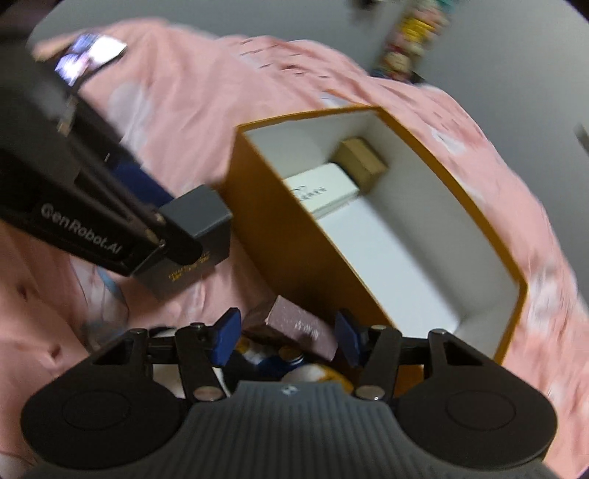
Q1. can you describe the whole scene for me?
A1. an open cardboard box with a white inside sits on rumpled pink fabric, holding a pale carton and a small brownish block. on the left, a black robot arm is by a dark grey box, and a dark reddish-brown box lies below the open one. black gripper parts stick up along the bottom of the view, with a few jumbled items behind them.

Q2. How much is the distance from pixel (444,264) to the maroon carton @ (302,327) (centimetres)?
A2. 26.1 centimeters.

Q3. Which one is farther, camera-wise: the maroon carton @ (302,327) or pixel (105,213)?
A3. The maroon carton @ (302,327).

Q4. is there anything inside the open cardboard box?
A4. yes, there are a couple of small things in it.

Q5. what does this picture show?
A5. it shows a black robot arm and gripper near some small boxes and an open cardboard box on pink fabric.

